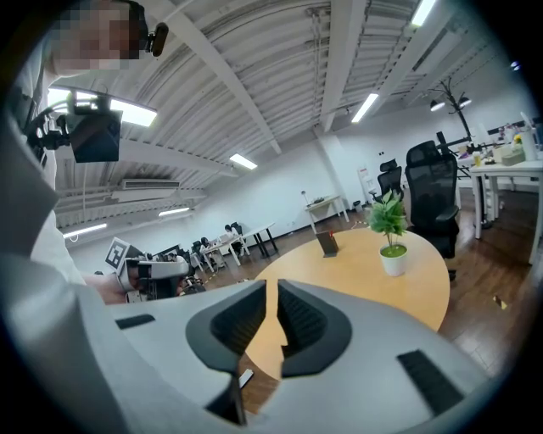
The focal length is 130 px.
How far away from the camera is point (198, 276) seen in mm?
4047

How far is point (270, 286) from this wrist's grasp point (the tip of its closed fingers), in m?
0.699

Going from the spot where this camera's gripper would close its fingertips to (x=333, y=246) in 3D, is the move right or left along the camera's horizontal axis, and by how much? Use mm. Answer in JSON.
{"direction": "right", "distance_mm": 383}

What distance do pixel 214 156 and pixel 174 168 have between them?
1081 millimetres

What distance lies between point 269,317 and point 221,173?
399.0cm

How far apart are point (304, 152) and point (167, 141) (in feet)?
12.313

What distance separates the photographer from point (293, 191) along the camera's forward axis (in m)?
4.234

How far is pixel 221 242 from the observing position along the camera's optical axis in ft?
12.624

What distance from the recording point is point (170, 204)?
477.3cm

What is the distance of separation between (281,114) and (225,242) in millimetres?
3802

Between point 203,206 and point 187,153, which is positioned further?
point 203,206

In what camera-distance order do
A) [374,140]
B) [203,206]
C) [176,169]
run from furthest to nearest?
[203,206] → [374,140] → [176,169]

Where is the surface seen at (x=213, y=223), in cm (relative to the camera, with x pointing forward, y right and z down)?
(521.5, -244.0, 34.7)

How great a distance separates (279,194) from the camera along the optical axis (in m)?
4.360

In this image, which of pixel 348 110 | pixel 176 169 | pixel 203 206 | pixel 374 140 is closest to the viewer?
pixel 348 110

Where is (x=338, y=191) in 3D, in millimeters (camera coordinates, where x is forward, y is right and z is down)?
(3874, 2227, -795)

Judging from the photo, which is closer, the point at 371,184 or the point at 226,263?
the point at 371,184

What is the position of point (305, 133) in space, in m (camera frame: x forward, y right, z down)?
(3.763, 1.159, -2.733)

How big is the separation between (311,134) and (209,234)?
5643 millimetres

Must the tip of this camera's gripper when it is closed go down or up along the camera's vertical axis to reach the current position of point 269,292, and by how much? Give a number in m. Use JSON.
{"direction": "down", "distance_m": 0.372}

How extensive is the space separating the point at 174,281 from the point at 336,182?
4496 millimetres

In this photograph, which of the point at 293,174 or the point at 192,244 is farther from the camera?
the point at 192,244

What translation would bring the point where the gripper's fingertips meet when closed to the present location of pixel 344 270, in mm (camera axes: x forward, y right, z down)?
(427, 364, 213)

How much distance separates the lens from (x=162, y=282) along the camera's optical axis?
0.648 feet

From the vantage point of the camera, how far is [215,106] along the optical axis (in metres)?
1.598

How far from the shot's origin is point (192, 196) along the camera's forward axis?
433.6cm

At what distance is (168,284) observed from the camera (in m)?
0.208
